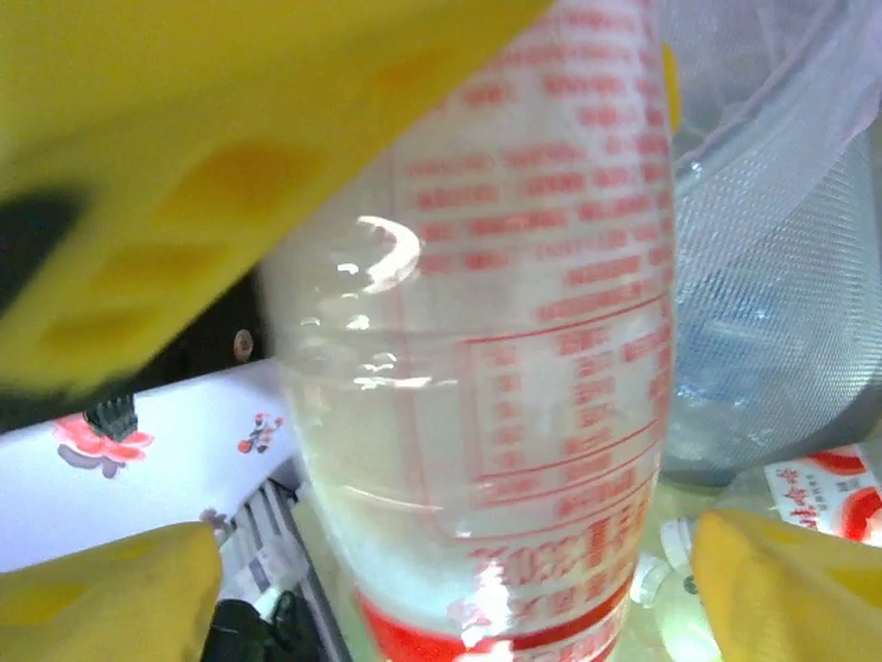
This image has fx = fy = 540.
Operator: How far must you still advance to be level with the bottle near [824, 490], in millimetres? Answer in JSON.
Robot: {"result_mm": 155}
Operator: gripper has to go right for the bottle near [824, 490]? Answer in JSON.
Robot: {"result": true}
